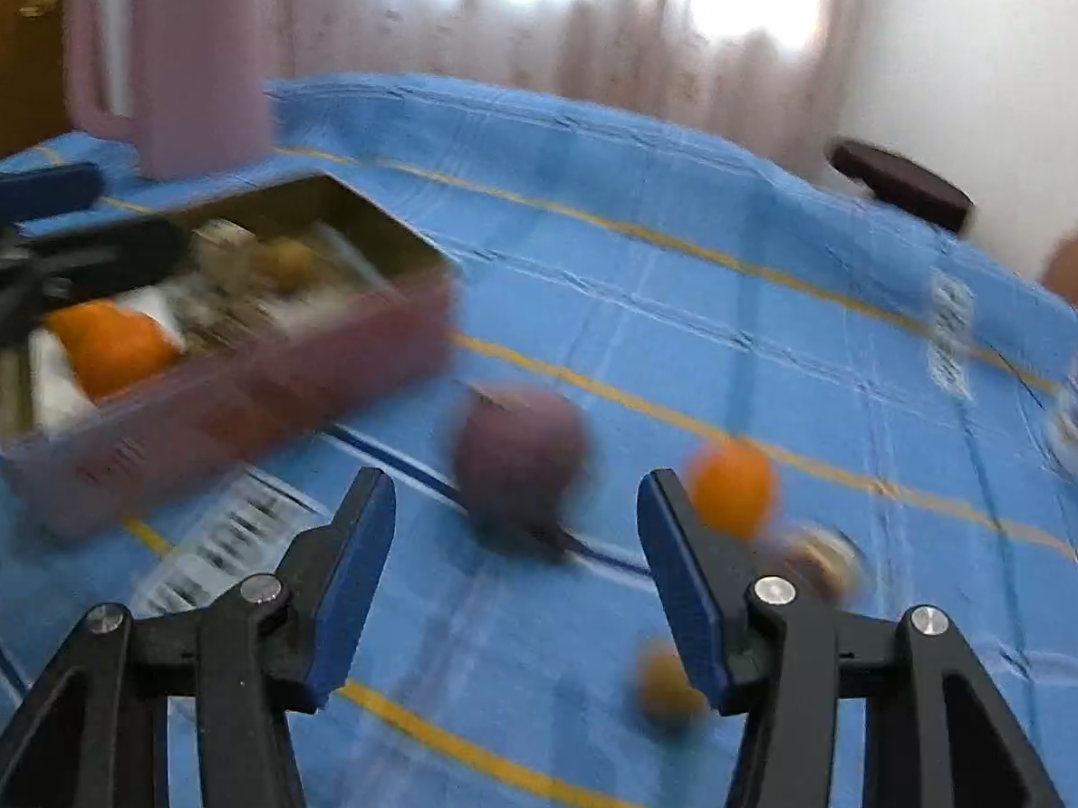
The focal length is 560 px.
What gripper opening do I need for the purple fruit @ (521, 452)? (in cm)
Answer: 3.8 centimeters
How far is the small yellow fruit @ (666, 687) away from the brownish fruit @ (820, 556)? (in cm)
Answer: 6.2 centimeters
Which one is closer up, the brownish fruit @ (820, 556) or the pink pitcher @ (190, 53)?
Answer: The brownish fruit
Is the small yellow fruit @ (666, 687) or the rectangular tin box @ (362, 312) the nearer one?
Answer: The small yellow fruit
